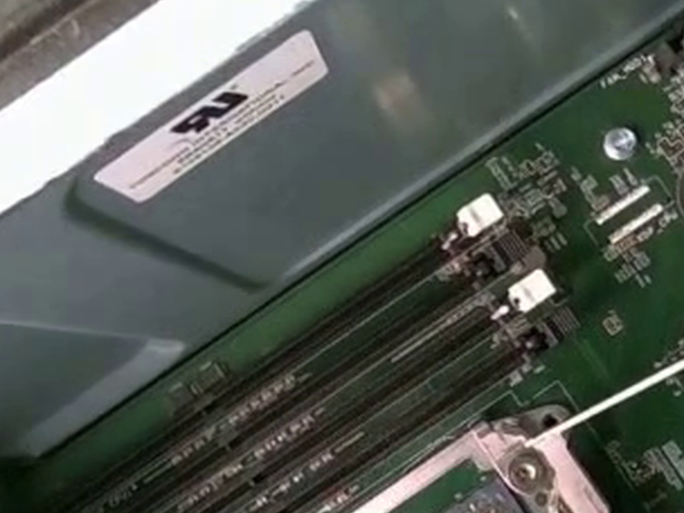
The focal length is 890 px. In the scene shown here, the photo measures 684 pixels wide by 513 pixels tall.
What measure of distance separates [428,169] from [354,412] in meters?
0.06

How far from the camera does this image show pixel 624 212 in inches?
8.34

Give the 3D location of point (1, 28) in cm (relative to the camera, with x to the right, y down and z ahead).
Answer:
(-2.6, -1.7, 7.2)

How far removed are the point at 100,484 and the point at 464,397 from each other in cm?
9.0

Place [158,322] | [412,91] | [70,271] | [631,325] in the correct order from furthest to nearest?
[631,325]
[158,322]
[412,91]
[70,271]

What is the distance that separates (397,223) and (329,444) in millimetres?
56

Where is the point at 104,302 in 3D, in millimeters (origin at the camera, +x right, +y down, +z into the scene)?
(-38, 8, 149)

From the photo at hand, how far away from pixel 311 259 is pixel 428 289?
1.13 inches

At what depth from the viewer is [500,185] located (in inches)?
8.52

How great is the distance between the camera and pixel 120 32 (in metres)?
0.07

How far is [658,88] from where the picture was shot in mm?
215

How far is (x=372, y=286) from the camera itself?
8.42 inches

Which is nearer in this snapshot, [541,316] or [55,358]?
[55,358]

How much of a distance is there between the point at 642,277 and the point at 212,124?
13.3 cm

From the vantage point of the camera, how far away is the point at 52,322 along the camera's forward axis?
143mm

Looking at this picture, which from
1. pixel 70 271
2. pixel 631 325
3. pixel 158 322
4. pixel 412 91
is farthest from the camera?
pixel 631 325

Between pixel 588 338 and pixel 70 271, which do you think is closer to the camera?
pixel 70 271

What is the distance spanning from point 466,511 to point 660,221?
84 millimetres

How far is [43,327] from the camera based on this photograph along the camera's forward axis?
0.469 feet

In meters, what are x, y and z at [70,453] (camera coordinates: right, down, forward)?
(-0.066, 0.049, 0.221)

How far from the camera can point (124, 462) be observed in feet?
0.71

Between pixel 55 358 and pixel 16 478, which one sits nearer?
pixel 55 358

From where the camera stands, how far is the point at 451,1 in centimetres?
12.2
